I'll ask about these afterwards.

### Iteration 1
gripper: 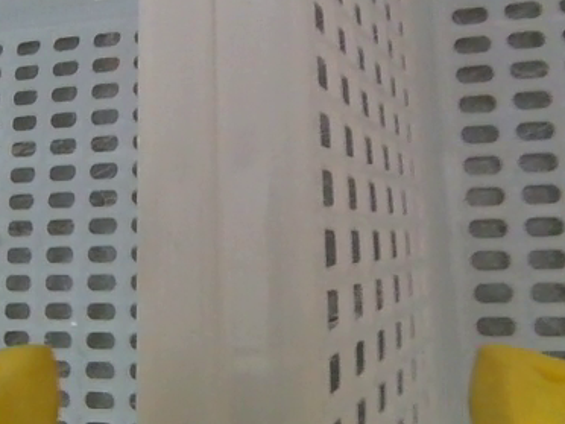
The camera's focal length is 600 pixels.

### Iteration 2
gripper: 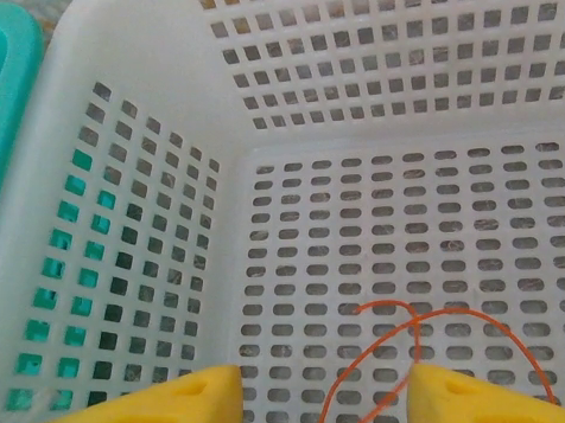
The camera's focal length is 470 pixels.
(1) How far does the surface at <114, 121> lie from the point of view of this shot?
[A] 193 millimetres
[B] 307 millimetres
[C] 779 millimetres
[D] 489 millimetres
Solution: [A] 193 millimetres
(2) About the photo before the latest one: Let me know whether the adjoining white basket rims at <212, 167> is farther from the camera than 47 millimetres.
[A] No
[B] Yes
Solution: [B] Yes
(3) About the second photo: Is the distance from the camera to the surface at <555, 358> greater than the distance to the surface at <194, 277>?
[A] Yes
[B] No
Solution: [B] No
